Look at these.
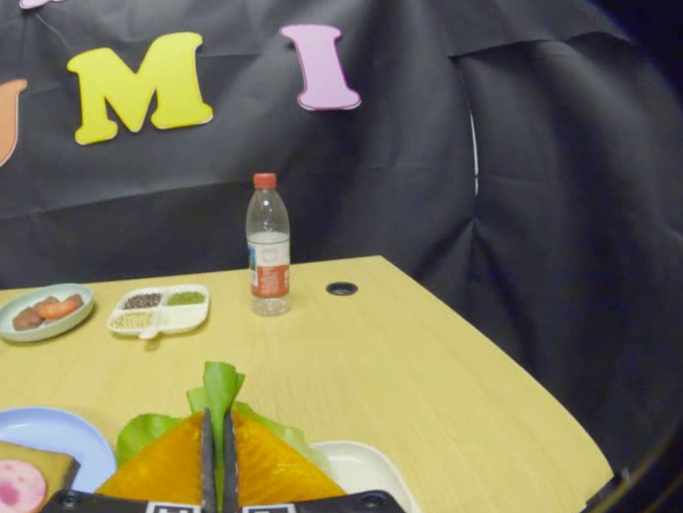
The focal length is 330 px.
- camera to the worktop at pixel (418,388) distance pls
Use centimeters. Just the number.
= 33.8
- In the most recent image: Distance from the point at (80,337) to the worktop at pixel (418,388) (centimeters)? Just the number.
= 48.9
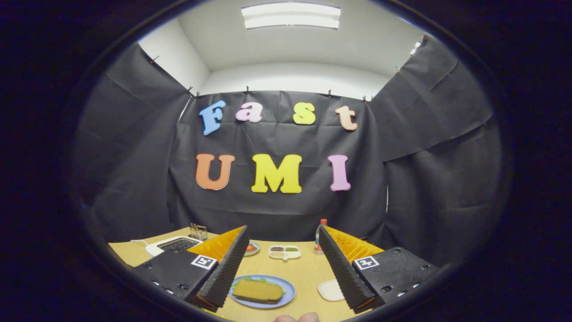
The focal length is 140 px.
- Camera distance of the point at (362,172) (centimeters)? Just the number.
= 101.6
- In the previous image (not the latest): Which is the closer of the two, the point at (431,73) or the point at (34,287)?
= point at (34,287)
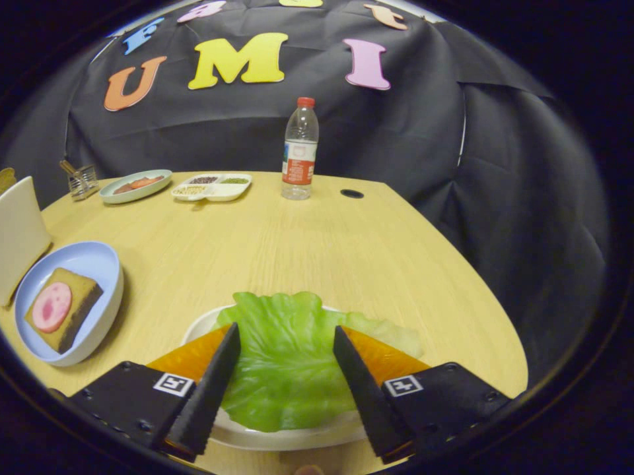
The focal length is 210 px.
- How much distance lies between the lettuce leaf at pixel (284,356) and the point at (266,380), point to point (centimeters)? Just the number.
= 2.7
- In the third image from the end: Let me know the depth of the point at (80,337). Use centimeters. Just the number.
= 37.9
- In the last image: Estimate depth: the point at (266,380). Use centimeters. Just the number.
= 10.1
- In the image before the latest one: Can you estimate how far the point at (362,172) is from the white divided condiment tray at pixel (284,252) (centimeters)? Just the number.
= 84.5
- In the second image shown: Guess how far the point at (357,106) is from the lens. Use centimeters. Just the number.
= 116.9
